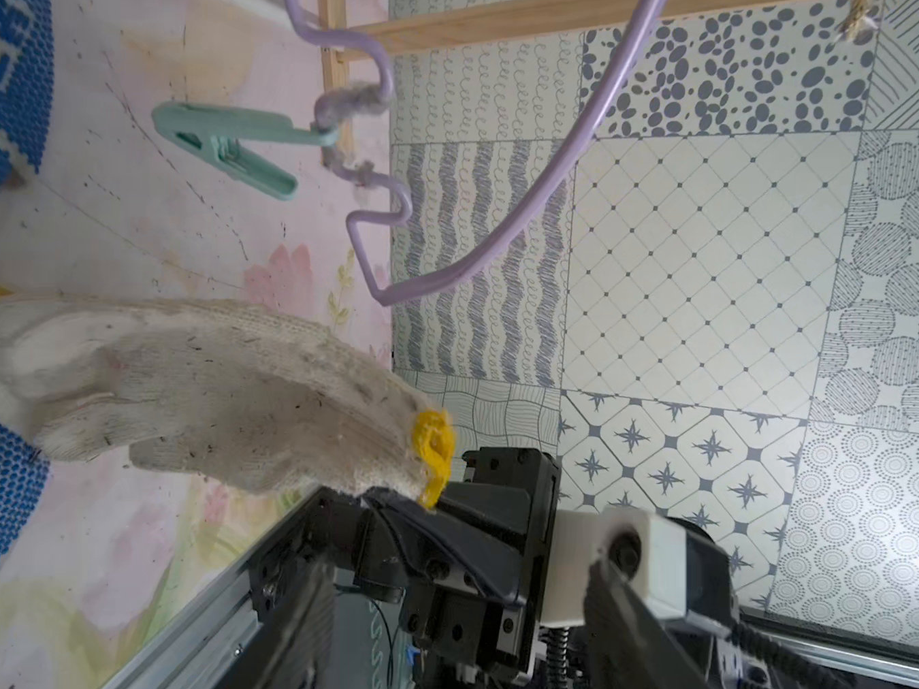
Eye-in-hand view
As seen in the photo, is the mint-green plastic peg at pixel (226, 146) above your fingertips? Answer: Yes.
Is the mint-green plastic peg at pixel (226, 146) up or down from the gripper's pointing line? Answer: up
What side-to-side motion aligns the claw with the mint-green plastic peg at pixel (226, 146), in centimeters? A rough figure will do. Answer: left 10
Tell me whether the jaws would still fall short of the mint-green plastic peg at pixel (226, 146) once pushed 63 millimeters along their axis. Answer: Yes.
